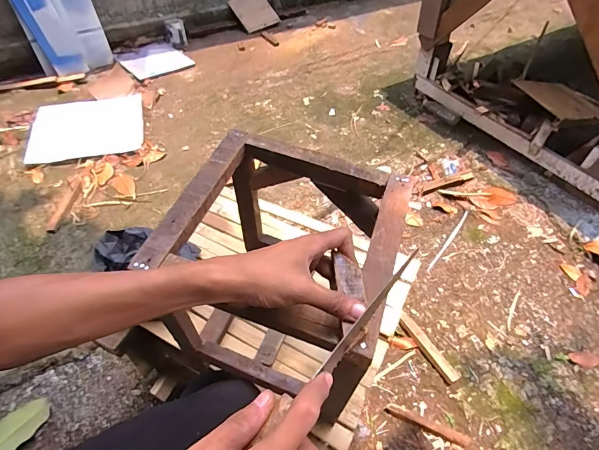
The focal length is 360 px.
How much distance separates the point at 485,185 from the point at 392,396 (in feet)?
3.02

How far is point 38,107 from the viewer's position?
1.58 m

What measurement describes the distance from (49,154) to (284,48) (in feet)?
4.51

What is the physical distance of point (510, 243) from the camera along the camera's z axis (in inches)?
50.09

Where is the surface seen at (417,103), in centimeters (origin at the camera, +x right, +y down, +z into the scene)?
(56.4, -57.8, 177.0)

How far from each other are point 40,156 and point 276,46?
137.3 centimetres

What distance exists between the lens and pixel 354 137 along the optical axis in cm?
158.4

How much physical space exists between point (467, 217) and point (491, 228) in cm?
8.7

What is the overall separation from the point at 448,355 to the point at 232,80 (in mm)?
1572

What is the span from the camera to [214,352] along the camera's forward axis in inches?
20.23

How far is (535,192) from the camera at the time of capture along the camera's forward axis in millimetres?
1398

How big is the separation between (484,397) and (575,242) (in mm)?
686

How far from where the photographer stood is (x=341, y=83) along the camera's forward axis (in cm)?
188.7

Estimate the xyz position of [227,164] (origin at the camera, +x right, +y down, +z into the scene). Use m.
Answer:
(-0.089, -0.074, 0.450)

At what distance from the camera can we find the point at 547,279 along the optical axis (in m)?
1.18

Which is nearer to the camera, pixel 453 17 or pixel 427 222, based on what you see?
pixel 427 222

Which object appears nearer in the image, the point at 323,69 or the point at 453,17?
the point at 453,17

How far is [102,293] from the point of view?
0.29 meters

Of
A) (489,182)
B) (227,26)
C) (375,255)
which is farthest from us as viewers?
(227,26)

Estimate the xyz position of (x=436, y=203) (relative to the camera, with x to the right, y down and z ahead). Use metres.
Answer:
(0.520, -0.080, 1.391)

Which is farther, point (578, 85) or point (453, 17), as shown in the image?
point (578, 85)

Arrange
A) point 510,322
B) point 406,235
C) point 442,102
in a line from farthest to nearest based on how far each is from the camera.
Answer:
1. point 442,102
2. point 406,235
3. point 510,322

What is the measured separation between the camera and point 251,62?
6.518 feet
